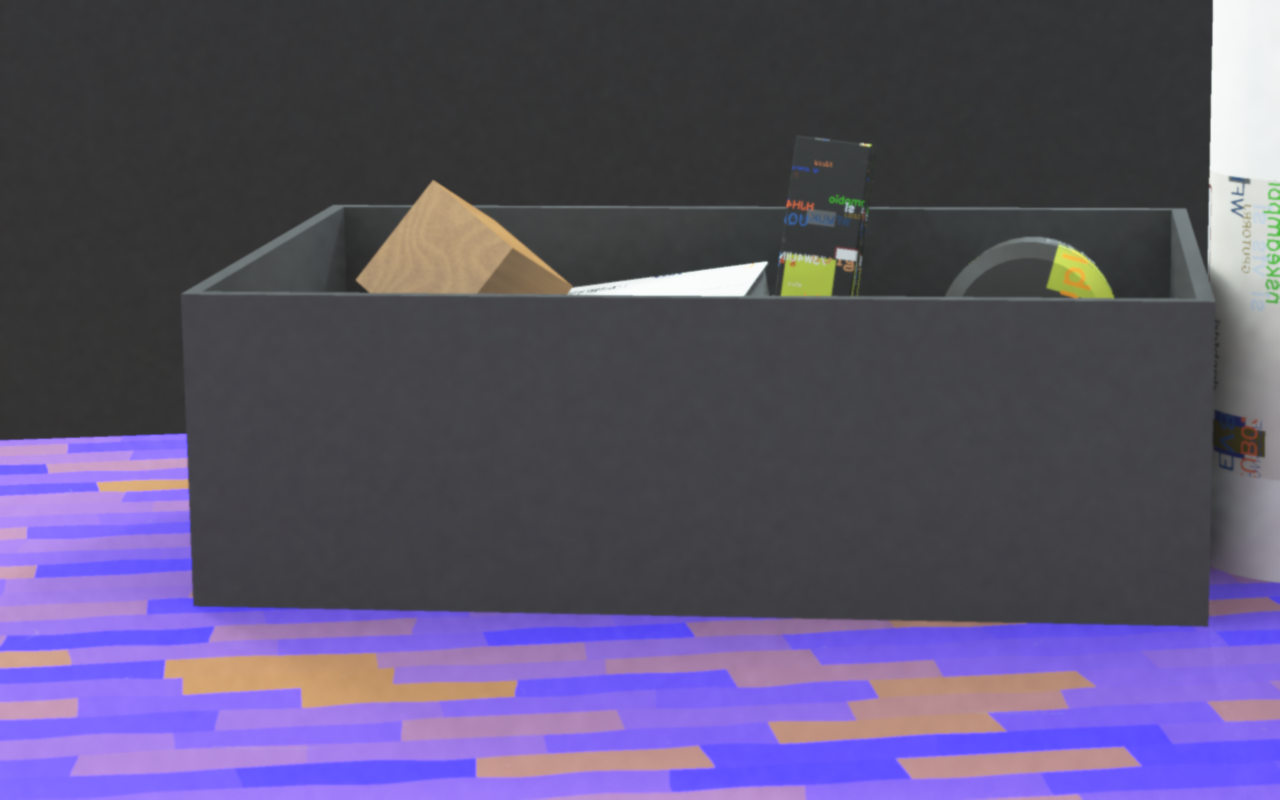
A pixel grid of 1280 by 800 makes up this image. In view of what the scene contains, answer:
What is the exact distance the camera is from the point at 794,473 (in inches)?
46.51

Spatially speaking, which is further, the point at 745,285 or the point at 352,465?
the point at 745,285

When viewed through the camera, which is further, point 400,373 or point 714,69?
point 714,69

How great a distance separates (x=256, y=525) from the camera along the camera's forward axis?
1211 millimetres

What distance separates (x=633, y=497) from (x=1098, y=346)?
0.179 meters

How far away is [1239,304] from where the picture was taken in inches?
48.41

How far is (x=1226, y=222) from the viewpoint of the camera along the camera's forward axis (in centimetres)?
123.2

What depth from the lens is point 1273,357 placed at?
4.009 ft

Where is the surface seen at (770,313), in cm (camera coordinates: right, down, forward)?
(4.8, -3.2, 117.1)

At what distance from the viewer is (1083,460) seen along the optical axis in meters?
1.167

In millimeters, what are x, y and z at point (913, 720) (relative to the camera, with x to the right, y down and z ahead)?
(90, 106, 1060)

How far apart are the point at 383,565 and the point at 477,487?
0.156 feet

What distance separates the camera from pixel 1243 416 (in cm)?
123.5

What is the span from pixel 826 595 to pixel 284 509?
206mm

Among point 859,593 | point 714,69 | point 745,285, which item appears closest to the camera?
point 859,593

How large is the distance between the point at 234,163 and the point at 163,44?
0.080m

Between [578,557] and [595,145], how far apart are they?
72.7 cm

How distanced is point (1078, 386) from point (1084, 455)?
26 millimetres

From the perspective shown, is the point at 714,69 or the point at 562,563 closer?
the point at 562,563

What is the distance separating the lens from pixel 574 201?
189.8 centimetres

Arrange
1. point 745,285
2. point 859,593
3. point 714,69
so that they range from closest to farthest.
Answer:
1. point 859,593
2. point 745,285
3. point 714,69

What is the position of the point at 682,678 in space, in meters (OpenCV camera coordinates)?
(0.015, 0.096, 1.113)

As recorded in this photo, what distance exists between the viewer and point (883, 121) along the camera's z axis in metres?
1.912
